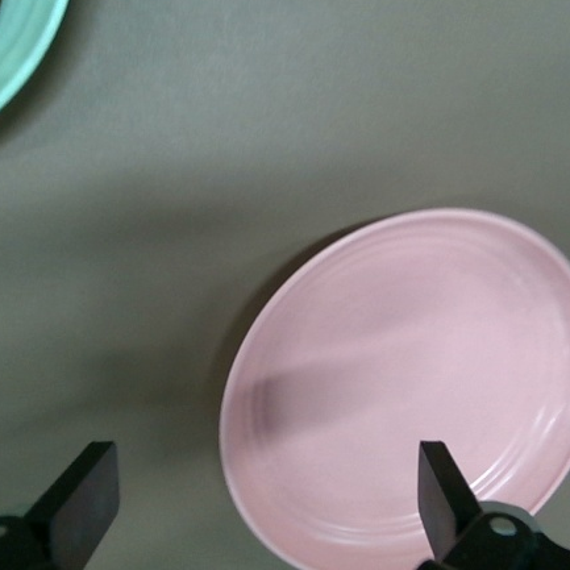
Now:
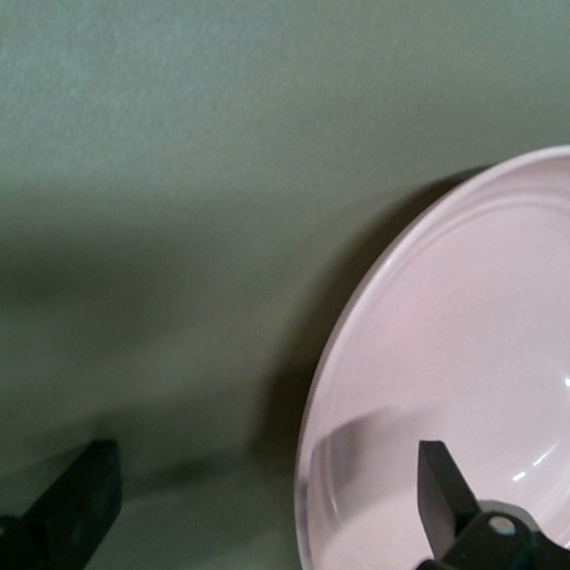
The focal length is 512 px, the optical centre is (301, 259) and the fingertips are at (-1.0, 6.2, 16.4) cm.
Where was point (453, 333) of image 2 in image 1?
[358, 324]
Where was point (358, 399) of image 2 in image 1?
[279, 362]
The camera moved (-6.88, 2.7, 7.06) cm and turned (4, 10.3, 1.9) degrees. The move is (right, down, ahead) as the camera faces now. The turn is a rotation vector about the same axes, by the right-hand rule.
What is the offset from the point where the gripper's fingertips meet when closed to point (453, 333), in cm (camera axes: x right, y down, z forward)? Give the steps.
In image 1: (358, 324)
Lens distortion: small
Without the rotation = (358, 324) rotated by (-4, -10.3, -1.9) degrees = (269, 360)
Shift in x = 269 - 453 = -184 px
Pixels from centre = 269 - 301 = -32 px
Depth = (focal length × move right - pixels from centre × move ahead) / shift = (512 × (-6.88) - (-32) × 7.06) / (-184) = (-3522.56 - (-225.92)) / (-184) = -3296.64 / (-184) = 17.9 cm
Right of the camera = (x - centre x) × depth / focal length = (453 - 301) × 17.9 / 512 = 5.3 cm
Down from the camera = (y - centre y) × depth / focal length = (333 - 259) × 17.9 / 512 = 2.6 cm
From the fingertips = (right, down, depth) - fingertips = (5.3, 2.6, 17.9) - (-1.0, 6.2, 16.4) = (6.3, -3.6, 1.5) cm
Between the fingers? no
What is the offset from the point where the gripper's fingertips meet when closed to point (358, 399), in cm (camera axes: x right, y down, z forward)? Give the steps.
In image 1: (279, 362)
Lens distortion: small
Without the rotation = (279, 362) rotated by (-4, -10.3, -1.9) degrees = (188, 405)
Shift in x = 188 - 358 = -170 px
Pixels from centre = 188 - 301 = -113 px
Depth = (focal length × move right - pixels from centre × move ahead) / shift = (512 × (-6.88) - (-113) × 7.06) / (-170) = (-3522.56 - (-797.78)) / (-170) = -2724.78 / (-170) = 16.0 cm
Right of the camera = (x - centre x) × depth / focal length = (358 - 301) × 16.0 / 512 = 1.8 cm
Down from the camera = (y - centre y) × depth / focal length = (399 - 259) × 16.0 / 512 = 4.4 cm
From the fingertips = (right, down, depth) - fingertips = (1.8, 4.4, 16.0) - (-1.0, 6.2, 16.4) = (2.8, -1.8, -0.4) cm
Between the fingers? no
